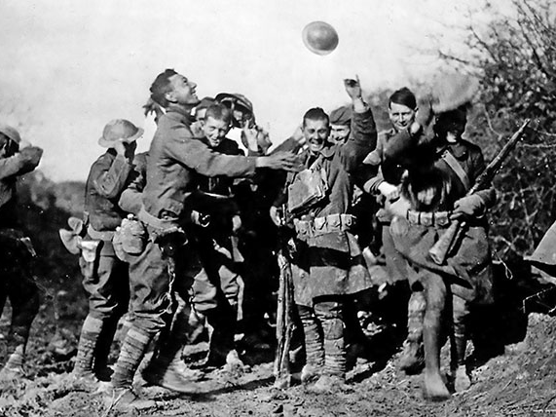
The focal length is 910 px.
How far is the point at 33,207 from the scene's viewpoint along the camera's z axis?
1147 centimetres

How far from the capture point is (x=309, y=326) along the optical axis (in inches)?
263

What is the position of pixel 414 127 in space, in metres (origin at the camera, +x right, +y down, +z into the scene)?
(0.92, -0.55, 6.13)

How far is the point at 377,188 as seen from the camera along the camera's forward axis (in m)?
6.73

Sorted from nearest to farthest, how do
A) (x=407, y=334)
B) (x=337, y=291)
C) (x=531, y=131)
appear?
(x=337, y=291) → (x=407, y=334) → (x=531, y=131)

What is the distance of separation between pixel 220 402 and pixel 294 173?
1.72 m

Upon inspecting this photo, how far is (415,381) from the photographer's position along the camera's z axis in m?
6.66

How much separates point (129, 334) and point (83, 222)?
120cm

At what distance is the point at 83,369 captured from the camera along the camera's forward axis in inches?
267

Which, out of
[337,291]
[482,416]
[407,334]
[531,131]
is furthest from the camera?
[531,131]

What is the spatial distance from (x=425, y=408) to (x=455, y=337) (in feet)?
2.10

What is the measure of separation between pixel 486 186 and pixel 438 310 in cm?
94

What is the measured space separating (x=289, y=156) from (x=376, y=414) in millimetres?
1807

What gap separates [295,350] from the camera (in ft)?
23.8

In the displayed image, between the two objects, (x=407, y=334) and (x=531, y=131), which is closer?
(x=407, y=334)

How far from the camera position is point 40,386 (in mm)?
6721

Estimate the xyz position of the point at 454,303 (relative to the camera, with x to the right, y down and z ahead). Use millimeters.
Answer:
(1242, 669, 6406)

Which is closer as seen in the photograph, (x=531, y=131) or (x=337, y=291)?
(x=337, y=291)

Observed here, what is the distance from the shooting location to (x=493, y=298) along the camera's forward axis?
6538 mm

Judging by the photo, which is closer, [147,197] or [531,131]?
[147,197]

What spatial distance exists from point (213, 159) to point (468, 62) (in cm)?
467

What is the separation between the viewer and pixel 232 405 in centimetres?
628

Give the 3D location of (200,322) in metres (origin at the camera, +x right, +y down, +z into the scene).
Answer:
(-0.62, 0.91, 7.24)
